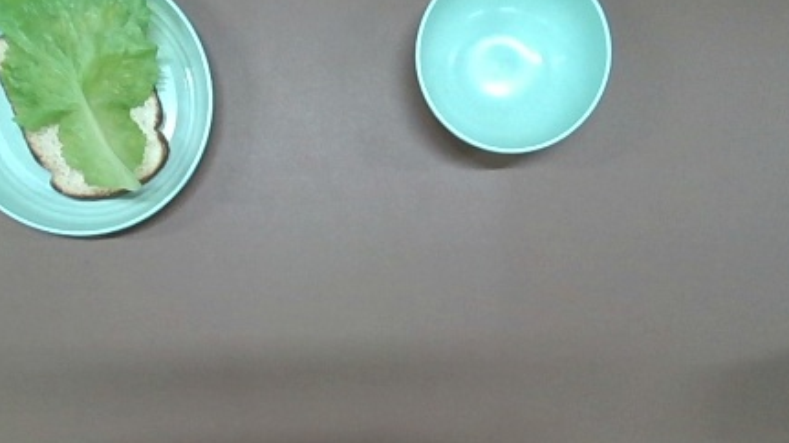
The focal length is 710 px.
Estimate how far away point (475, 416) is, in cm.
56.9
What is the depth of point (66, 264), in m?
0.553
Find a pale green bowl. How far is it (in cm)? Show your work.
Pixel: (515, 37)
Edges: (416, 54), (610, 54)
Size in the image = 610 - 416 = 194 px
True size: about 13.5 cm
Depth = focal length * true size / size in the image = 710 * 13.5 / 194 = 49.4 cm
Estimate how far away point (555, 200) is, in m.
0.553
